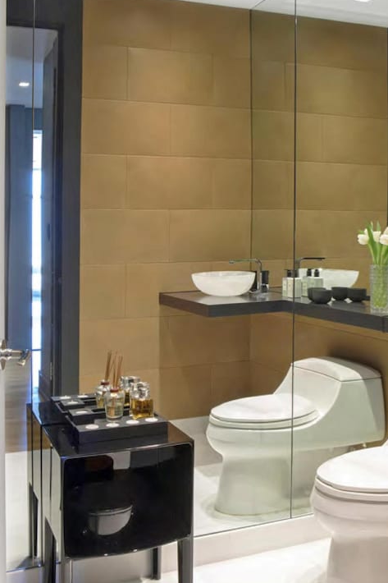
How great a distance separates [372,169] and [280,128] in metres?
0.41

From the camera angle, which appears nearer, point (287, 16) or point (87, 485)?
point (87, 485)

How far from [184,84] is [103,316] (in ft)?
3.07

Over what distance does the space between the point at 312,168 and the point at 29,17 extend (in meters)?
1.25

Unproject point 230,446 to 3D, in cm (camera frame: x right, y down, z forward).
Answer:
(14, 62, 287)

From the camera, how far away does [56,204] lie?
2.58m

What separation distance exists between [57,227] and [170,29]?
2.85ft

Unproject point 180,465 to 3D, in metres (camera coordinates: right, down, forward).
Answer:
(-0.05, 0.59, 2.43)

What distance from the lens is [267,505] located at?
298 cm

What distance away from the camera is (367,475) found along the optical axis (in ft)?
7.84

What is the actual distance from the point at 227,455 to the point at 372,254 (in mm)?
1009

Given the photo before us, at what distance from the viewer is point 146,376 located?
9.00ft

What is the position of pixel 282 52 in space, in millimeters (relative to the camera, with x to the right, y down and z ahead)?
(364, -979, 2964)

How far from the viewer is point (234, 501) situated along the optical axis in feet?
9.53

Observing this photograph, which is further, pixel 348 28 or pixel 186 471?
pixel 348 28

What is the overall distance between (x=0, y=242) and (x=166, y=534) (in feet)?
3.95

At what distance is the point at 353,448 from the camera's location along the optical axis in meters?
2.98

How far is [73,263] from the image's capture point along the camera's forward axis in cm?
262

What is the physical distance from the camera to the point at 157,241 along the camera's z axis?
9.05 feet

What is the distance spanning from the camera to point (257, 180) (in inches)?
115

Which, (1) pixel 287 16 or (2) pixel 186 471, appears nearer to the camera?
(2) pixel 186 471
